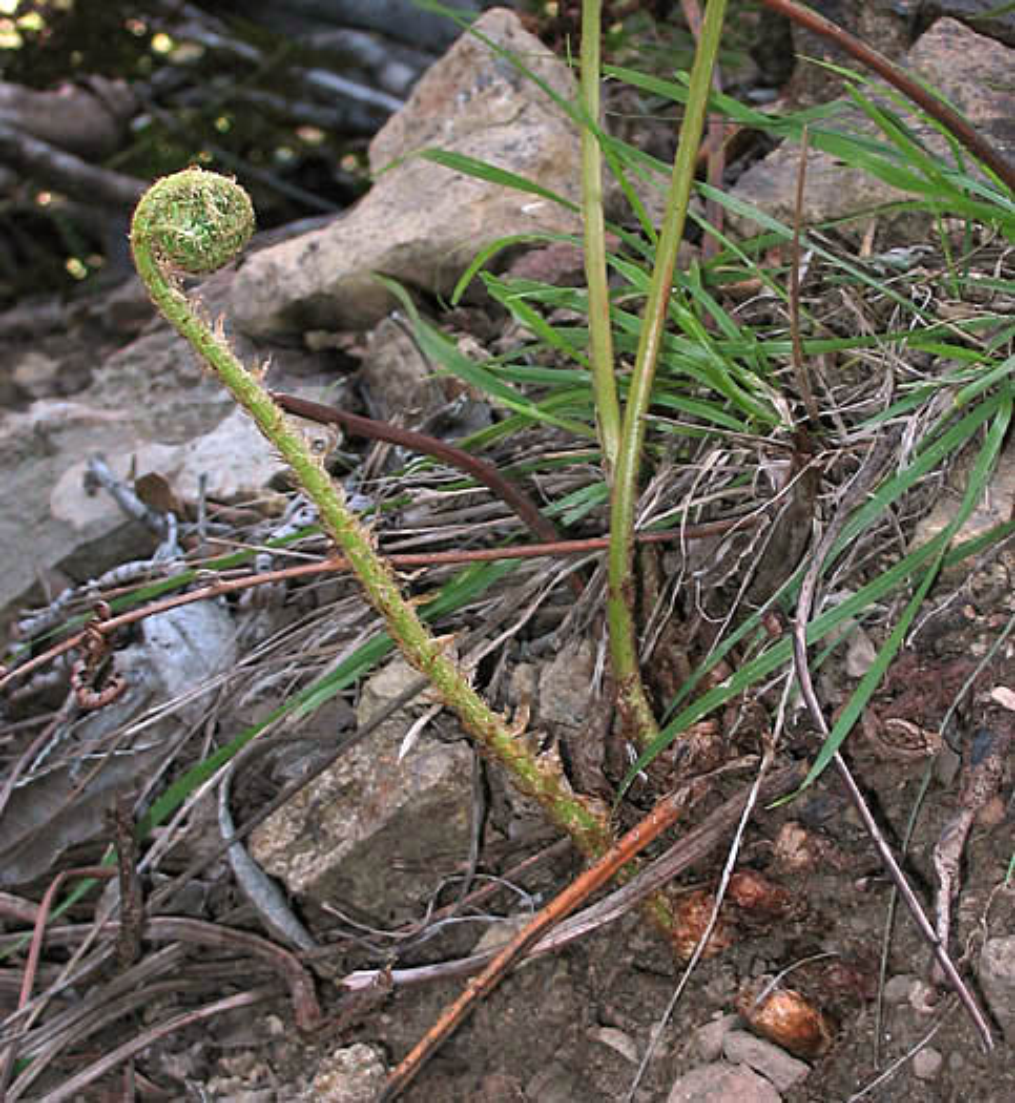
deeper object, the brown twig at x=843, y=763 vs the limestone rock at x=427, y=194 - The limestone rock.
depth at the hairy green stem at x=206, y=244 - 16.1 inches.
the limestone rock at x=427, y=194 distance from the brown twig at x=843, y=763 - 12.7 inches.
